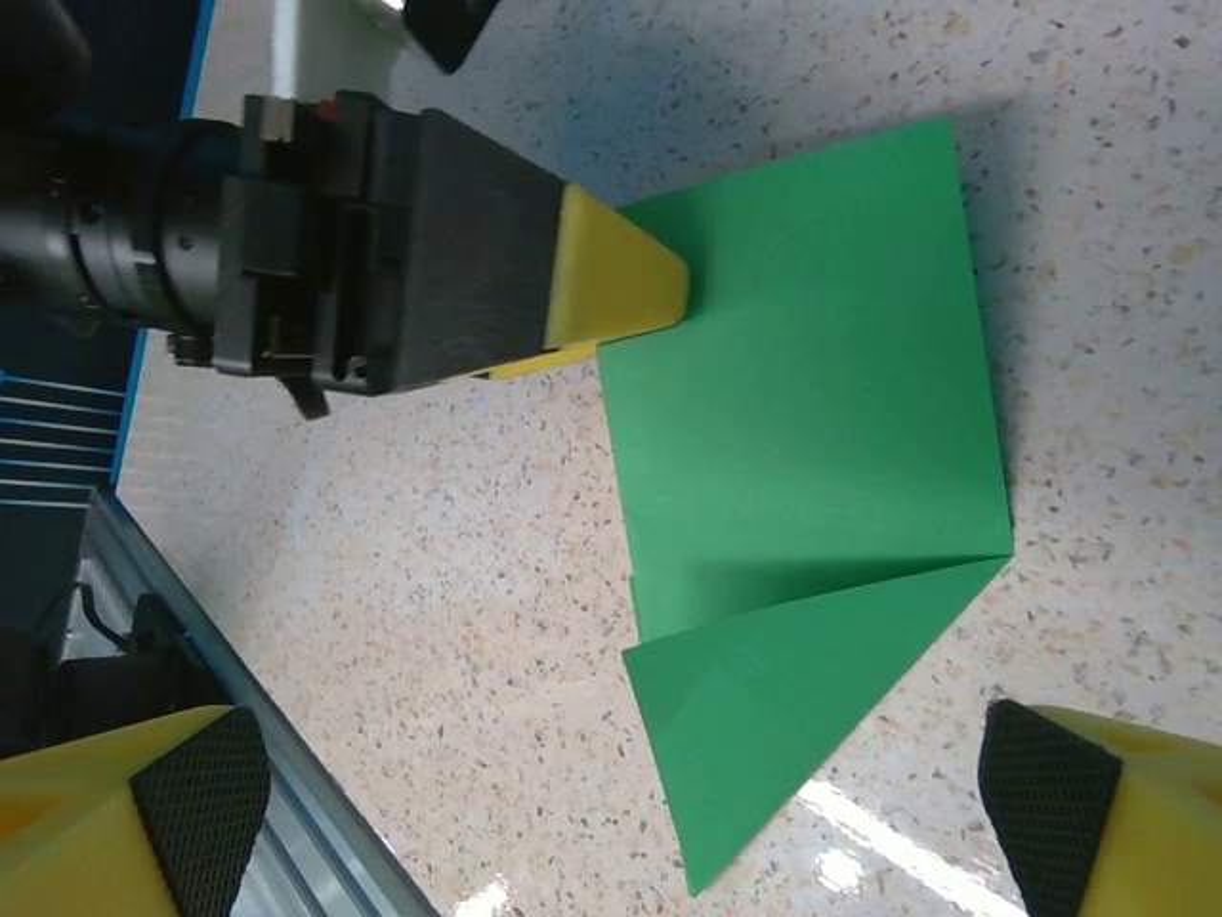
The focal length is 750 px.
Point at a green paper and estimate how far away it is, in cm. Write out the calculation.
Position in the image: (804, 434)
Endpoints: (629, 535), (1003, 479)
Span in pixels = √((1003 - 629)² + (535 - 479)²) = 378 px
True span ≈ 9.5 cm
Distance = focal length × true span / span in pixels = 750 × 9.5 / 378 = 18.8 cm
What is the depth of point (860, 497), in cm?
18.1
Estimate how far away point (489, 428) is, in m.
0.298
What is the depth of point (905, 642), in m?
0.178
